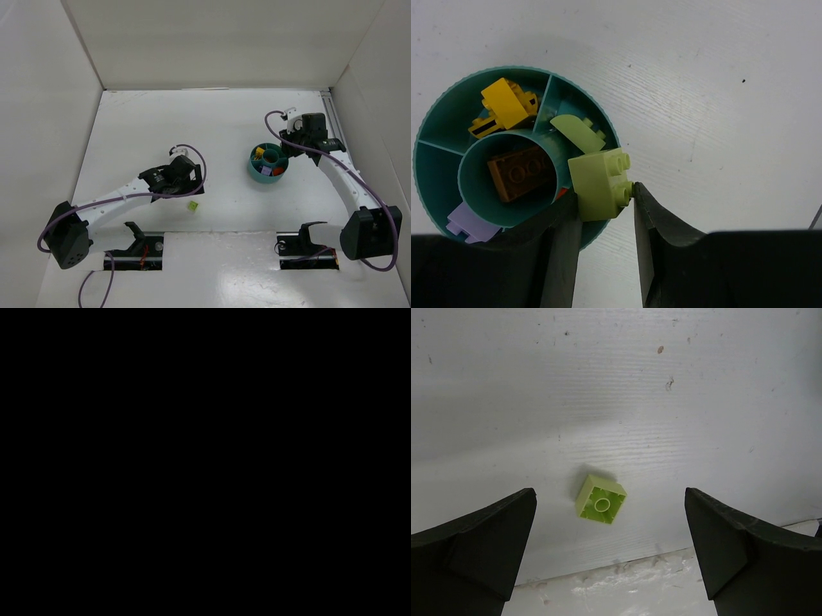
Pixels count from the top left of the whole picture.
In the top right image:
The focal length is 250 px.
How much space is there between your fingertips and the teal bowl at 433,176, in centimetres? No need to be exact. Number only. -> 14
